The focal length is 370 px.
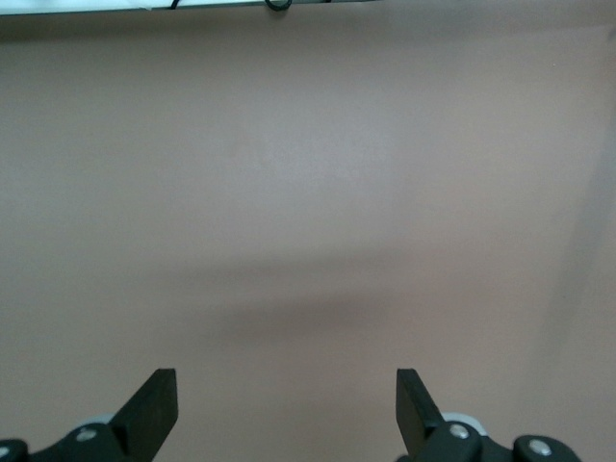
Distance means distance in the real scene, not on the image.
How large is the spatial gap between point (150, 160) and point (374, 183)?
0.33 m

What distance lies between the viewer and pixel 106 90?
0.52m

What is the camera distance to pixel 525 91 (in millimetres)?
533

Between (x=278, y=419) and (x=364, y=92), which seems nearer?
(x=364, y=92)

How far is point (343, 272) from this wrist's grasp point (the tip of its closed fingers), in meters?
0.40

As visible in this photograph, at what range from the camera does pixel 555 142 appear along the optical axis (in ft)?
1.79

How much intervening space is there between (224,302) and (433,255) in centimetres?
32.3

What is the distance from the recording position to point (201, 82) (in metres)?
0.52

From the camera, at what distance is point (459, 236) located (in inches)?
22.04

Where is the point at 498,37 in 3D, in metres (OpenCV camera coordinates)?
(0.264, -0.280, 0.522)

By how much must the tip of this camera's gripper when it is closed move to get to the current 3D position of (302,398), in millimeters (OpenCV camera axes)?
(-3, 196, 422)

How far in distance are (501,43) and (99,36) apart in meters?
0.56

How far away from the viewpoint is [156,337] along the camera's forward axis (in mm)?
566

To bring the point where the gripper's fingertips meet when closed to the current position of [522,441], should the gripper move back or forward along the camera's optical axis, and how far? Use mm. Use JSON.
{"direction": "back", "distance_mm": 66}

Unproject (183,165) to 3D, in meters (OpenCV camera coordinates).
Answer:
(-0.184, -0.101, 0.536)

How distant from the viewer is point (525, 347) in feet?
1.92

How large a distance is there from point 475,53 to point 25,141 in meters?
0.65

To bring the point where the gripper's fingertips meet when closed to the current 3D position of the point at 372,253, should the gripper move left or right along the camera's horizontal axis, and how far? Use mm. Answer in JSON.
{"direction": "right", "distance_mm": 103}

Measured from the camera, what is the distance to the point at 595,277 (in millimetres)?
576

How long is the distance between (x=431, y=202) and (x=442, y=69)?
189mm

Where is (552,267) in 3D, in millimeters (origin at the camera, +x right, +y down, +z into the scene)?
(374, 49, 572)

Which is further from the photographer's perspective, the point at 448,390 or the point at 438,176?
the point at 448,390

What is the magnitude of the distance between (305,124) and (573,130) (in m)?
0.39

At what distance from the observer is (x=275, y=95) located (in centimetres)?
52.8

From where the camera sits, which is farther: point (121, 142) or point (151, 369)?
point (151, 369)
